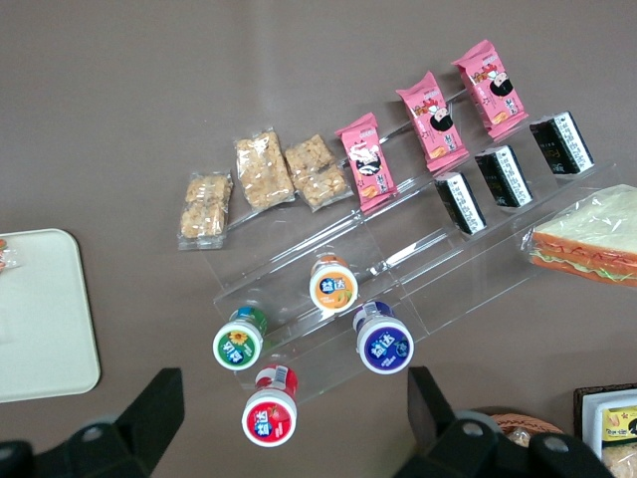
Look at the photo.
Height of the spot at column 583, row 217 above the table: 7.3 in.
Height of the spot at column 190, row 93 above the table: 0.0 in.
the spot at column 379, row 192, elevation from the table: 2.4 in.
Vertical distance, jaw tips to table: 17.6 in.
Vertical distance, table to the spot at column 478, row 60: 2.3 in.
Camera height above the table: 23.5 in.
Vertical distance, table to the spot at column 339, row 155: 0.0 in.
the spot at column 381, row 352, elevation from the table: 9.1 in.
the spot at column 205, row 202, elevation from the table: 1.3 in.
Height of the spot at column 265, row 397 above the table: 8.9 in.
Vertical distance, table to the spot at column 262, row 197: 1.8 in.
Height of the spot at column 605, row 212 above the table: 7.6 in.
